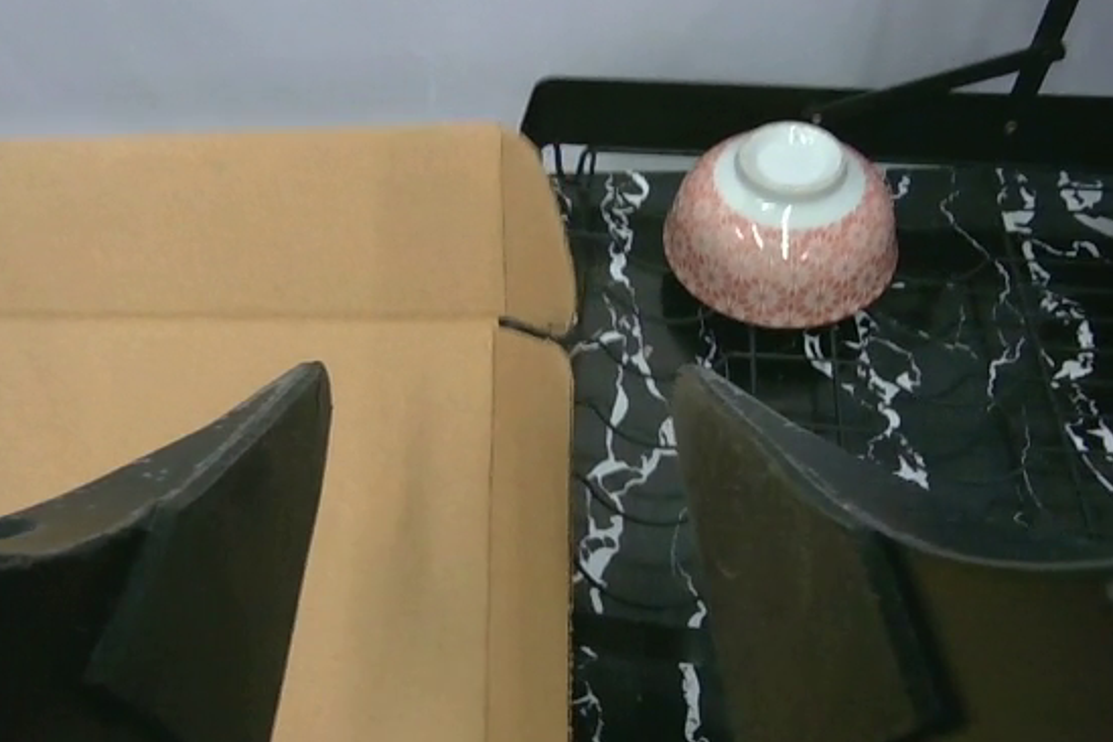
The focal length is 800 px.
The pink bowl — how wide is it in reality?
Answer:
~10.8 centimeters
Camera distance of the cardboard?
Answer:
~26.1 centimeters
